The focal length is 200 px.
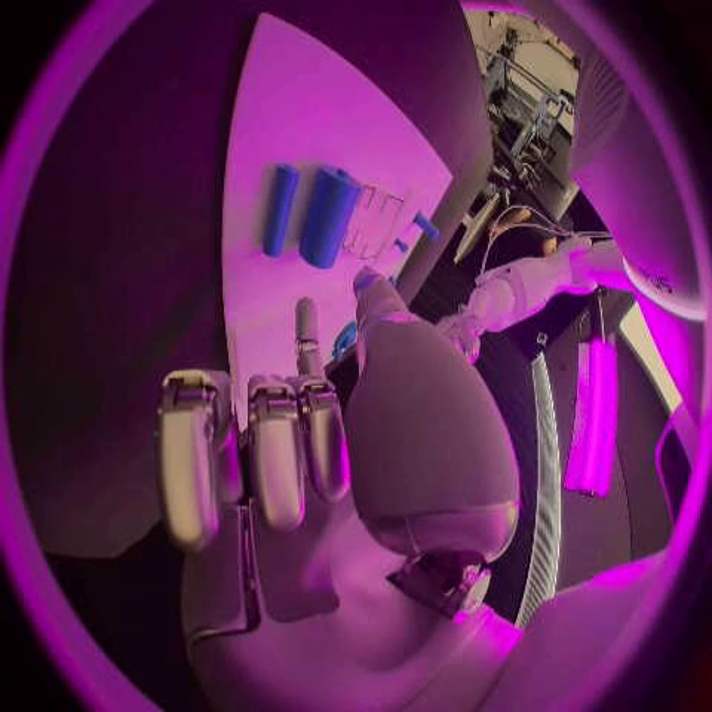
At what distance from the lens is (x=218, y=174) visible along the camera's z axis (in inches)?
3.05

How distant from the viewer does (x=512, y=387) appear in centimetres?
156.8

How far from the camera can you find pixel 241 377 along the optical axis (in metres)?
0.21

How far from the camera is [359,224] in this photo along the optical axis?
0.606 ft

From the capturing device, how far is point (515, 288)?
13.61 inches

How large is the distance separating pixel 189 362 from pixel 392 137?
24.6cm

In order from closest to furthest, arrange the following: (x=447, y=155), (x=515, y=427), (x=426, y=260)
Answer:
1. (x=447, y=155)
2. (x=426, y=260)
3. (x=515, y=427)

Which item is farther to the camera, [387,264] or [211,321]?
[387,264]

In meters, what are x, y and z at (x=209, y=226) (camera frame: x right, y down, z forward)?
(-0.085, -0.062, 0.093)

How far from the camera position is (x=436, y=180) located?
0.26 m

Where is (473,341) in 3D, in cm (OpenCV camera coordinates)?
(26.0, -2.1, 37.6)

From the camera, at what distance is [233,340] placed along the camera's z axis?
0.17 m

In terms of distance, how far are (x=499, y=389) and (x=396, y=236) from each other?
5.718 feet

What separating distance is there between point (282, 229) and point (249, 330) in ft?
0.31

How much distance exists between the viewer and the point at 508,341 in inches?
76.63

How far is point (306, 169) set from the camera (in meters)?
0.12

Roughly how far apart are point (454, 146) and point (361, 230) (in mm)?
231

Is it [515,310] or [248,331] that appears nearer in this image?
[248,331]

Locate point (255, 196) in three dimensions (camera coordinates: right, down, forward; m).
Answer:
(-0.060, -0.080, 0.103)

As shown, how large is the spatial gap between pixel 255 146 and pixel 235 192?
0.03m

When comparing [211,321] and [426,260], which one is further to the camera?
[426,260]

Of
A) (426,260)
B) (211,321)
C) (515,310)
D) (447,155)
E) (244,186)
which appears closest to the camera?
(244,186)

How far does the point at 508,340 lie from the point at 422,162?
2.52 metres
